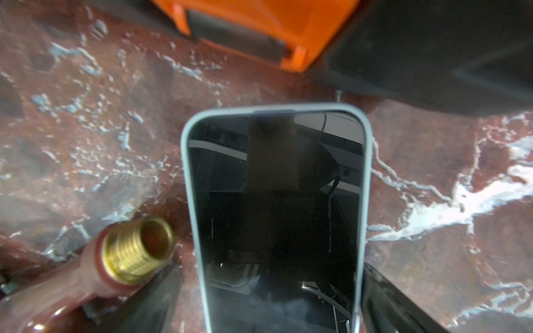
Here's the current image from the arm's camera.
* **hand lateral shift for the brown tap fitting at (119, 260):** left by 5.6 cm
